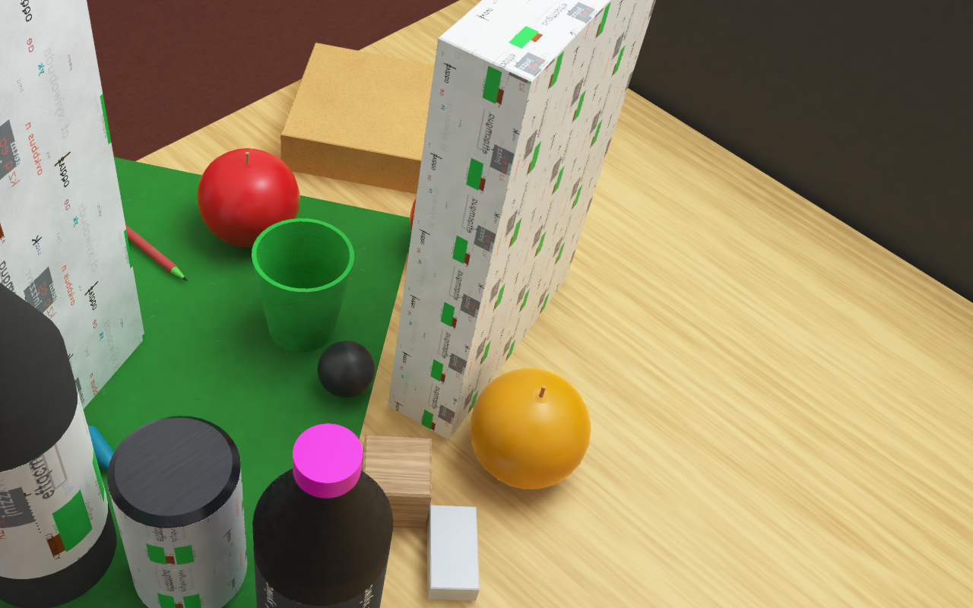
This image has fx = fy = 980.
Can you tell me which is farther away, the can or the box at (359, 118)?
The box
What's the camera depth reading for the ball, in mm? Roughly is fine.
665 mm
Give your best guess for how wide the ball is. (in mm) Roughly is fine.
38 mm
